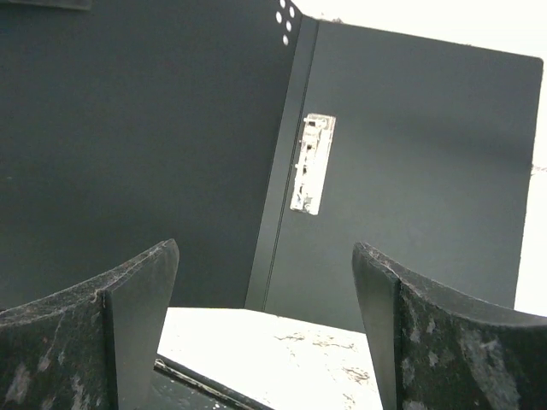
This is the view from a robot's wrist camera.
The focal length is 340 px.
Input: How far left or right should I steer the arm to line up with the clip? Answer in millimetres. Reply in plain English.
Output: For the clip: 41 mm to the right.
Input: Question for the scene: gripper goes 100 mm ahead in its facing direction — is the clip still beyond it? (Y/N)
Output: Y
